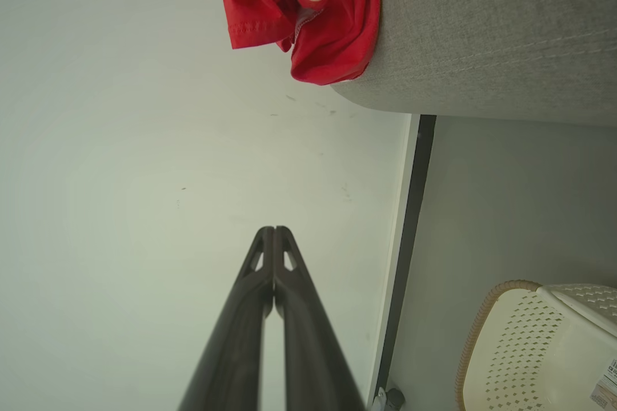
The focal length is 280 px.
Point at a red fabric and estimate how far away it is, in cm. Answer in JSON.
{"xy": [334, 41], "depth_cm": 25.1}
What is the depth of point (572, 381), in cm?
39.7
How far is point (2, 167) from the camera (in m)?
0.54
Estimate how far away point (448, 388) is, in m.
0.65
